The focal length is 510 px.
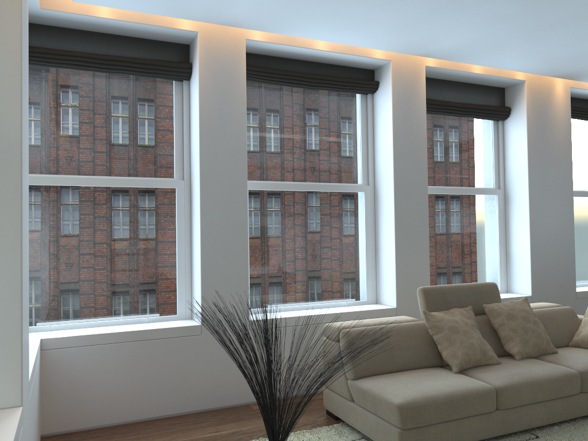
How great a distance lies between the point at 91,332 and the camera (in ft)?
12.3

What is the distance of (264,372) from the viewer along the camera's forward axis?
305cm

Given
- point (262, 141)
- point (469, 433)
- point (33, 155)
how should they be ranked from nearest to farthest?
point (469, 433) → point (33, 155) → point (262, 141)

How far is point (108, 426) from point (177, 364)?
636 millimetres

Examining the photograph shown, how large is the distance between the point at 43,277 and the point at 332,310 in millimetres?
2401

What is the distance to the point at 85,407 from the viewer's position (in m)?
3.64

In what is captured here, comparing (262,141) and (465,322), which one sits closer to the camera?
(465,322)

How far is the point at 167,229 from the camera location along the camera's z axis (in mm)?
4250

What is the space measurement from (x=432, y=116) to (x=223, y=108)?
245 cm

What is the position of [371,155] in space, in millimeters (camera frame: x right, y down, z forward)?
(776, -645, 5081)

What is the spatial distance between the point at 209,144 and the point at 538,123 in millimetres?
3714

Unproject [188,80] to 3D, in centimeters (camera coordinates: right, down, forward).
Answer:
(-90, -119, 432)

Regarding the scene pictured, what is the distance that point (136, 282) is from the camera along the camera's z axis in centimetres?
413

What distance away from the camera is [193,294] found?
423 centimetres

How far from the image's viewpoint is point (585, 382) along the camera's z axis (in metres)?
3.62

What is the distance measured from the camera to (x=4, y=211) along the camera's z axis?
2.12m

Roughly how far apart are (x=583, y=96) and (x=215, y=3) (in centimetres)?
484

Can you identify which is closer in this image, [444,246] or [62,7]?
[62,7]

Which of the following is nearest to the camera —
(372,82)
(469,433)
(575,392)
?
(469,433)

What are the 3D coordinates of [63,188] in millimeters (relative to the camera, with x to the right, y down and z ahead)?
(-1781, -246, 3933)

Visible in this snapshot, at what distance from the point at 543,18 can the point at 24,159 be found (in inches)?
147

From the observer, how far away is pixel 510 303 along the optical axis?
13.6 feet

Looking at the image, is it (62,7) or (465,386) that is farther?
(62,7)
